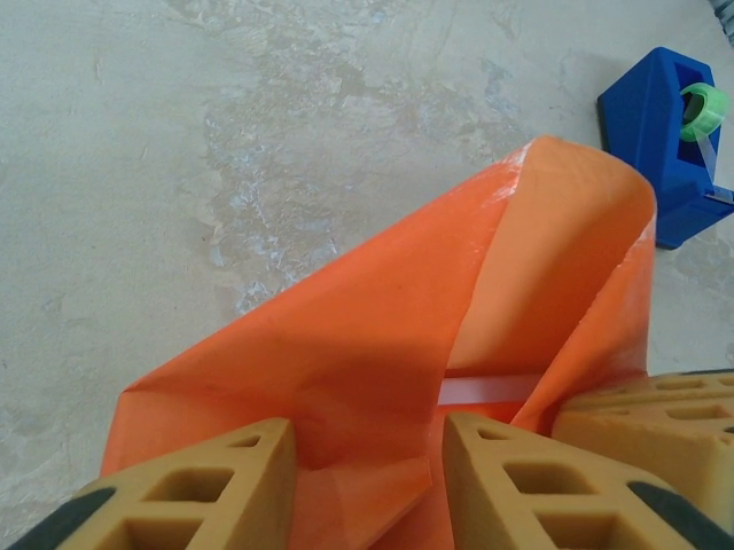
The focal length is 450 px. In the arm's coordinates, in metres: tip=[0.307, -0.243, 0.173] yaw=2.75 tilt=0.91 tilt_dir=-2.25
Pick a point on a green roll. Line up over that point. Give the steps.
Green roll: at (707, 108)
Where the gripper would land: (366, 435)
Gap right in the picture ≈ 0.303 m
Gap up in the picture ≈ 0.247 m
Picture right, in the arm's axes = (cos(yaw), sin(yaw)) = (cos(2.75), sin(2.75)) = (-0.924, 0.382)
Picture up, in the arm's axes = (-sin(yaw), cos(yaw)) = (-0.382, -0.924)
Move = gap right × picture right + gap up × picture up = 0.303 × (-0.924, 0.382) + 0.247 × (-0.382, -0.924) = (-0.374, -0.112) m
New position = tip + move = (0.307, -0.243) + (-0.374, -0.112) = (-0.067, -0.355) m
Distance to move = √((-0.374)² + (-0.112)²) = 0.390 m
Already lined up (within 0.02 m)? 0.390 ≥ 0.02, so no
